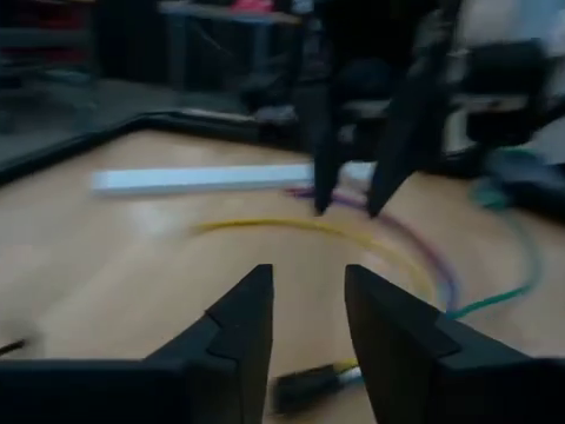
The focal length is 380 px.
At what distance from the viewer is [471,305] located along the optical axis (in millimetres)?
280

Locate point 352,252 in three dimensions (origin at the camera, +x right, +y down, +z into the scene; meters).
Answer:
(0.061, 0.035, 0.331)

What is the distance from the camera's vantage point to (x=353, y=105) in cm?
25.3

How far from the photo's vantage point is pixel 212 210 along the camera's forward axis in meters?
0.377

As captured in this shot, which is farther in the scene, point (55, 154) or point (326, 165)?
point (55, 154)

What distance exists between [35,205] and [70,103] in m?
4.019

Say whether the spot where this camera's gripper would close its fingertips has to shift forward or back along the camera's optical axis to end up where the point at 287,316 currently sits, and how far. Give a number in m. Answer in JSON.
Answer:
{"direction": "forward", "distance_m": 0.140}

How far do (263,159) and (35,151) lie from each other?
275 mm

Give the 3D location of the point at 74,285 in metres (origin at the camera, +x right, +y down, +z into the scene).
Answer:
(-0.141, 0.050, 0.255)

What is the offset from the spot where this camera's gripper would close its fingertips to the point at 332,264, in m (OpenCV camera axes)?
(0.032, 0.023, 0.203)

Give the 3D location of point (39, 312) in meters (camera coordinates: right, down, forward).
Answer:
(-0.149, 0.062, 0.230)

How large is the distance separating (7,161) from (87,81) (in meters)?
3.966

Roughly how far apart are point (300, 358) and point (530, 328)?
0.169m

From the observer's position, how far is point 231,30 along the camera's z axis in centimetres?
329.3

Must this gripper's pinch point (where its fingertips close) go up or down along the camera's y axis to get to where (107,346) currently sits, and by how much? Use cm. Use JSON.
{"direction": "down", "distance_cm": 5.6}

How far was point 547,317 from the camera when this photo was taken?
0.277 meters

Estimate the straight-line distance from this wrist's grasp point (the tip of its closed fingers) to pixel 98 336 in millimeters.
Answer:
166

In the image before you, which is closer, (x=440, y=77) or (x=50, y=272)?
(x=440, y=77)

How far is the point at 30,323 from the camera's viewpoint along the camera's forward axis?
22.1cm

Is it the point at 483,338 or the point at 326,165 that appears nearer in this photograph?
the point at 483,338

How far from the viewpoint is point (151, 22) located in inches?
155.57

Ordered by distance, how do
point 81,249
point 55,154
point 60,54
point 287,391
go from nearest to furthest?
point 287,391
point 81,249
point 55,154
point 60,54

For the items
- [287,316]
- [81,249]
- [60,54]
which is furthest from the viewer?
[60,54]

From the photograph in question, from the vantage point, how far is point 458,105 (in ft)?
0.748

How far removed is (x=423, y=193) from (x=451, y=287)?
0.201 metres

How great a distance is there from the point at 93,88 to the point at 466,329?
4.431 m

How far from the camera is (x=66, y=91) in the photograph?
12.646 feet
